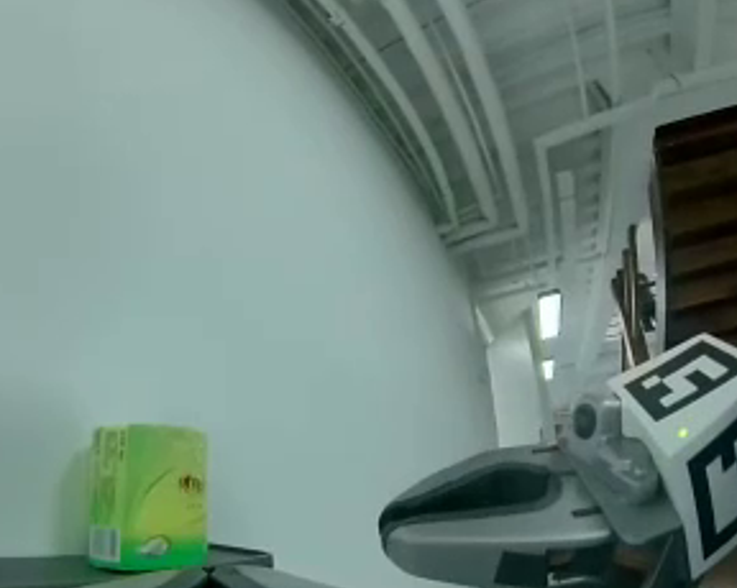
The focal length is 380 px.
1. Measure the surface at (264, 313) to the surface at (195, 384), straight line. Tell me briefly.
Estimated: 7.2 in.
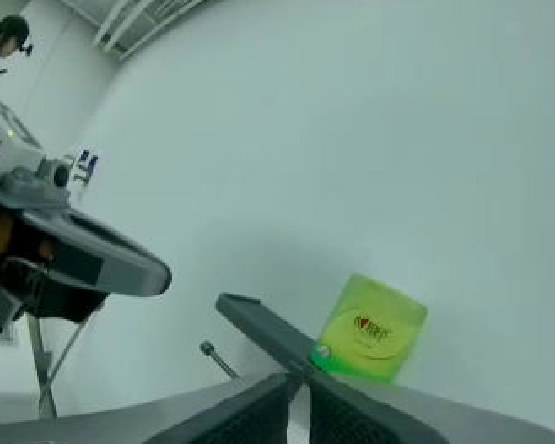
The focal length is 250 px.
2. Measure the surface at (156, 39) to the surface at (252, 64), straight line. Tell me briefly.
Estimated: 85.7 in.
